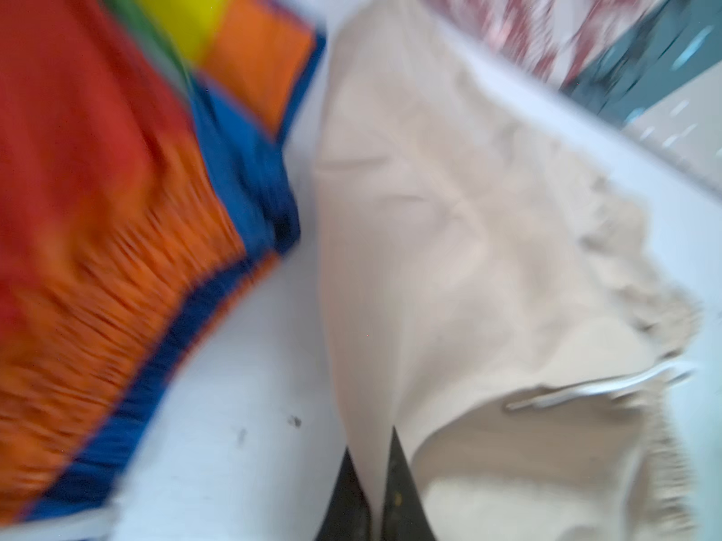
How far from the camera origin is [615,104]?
28.8cm

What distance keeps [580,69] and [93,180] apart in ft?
1.181

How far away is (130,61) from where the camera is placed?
108 millimetres

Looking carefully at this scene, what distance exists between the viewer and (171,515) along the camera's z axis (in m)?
0.134

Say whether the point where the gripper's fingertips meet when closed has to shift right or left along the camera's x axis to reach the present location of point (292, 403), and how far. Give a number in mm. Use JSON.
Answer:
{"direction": "left", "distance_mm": 36}

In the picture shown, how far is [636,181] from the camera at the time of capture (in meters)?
0.269

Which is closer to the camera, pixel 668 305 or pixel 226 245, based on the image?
pixel 226 245

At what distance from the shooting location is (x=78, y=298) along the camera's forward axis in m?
0.097

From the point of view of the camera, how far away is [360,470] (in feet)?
0.242

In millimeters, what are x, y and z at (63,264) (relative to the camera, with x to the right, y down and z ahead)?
(-89, -2, 95)

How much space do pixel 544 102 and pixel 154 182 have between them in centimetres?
28.0

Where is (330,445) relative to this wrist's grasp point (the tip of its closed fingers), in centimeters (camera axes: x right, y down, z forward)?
(-1.8, 3.4, 6.2)

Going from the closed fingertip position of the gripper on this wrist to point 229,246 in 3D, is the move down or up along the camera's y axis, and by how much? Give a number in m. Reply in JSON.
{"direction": "up", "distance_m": 0.057}

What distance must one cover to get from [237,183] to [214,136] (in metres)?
0.020

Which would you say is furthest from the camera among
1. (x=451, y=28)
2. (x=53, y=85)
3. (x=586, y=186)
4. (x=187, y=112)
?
(x=586, y=186)

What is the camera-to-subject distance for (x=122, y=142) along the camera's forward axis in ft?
0.330

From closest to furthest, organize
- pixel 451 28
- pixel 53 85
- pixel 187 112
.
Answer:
1. pixel 53 85
2. pixel 187 112
3. pixel 451 28

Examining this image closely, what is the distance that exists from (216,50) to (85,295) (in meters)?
0.127

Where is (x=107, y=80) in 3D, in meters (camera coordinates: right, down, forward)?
(-0.081, -0.057, 0.098)

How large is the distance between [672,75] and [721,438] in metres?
0.305

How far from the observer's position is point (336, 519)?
6.2 centimetres

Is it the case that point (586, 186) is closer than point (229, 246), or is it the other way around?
point (229, 246)

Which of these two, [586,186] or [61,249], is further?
[586,186]

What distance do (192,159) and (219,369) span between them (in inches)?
3.46

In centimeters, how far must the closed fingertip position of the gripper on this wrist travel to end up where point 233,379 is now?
8.1

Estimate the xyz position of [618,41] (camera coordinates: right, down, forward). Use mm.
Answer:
(214, -178, 240)

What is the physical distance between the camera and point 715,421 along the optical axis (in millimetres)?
262
